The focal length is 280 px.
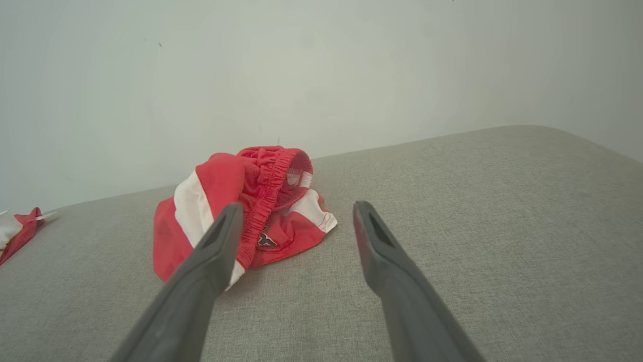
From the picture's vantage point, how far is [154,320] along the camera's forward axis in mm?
59

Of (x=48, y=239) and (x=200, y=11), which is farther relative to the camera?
(x=200, y=11)

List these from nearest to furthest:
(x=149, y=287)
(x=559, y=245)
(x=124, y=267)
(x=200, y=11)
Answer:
(x=559, y=245), (x=149, y=287), (x=124, y=267), (x=200, y=11)

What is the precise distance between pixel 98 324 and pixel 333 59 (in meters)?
0.568

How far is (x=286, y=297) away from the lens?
0.225 metres

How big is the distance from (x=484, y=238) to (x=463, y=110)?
456 mm

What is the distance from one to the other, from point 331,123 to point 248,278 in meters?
0.457

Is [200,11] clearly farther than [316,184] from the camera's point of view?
Yes

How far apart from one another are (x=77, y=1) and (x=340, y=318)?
2.566ft

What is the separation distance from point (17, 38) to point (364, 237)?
911 millimetres

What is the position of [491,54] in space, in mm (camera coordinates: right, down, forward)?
(335, -250, 575)

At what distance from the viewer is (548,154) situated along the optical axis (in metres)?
0.370

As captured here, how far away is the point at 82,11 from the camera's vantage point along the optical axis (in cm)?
55.9

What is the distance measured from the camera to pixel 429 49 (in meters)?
0.577

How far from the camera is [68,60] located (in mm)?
597

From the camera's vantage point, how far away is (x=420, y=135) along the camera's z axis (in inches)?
25.36

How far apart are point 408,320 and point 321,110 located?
594mm

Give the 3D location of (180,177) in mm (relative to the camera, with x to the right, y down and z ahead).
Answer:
(-360, -9, 698)

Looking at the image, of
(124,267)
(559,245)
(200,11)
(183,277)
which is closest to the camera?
(183,277)

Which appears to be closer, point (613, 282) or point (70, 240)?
point (613, 282)

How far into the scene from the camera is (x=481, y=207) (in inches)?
11.10

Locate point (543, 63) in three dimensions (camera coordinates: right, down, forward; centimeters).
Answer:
(44.3, -23.3, 57.7)

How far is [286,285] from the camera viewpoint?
23.6cm
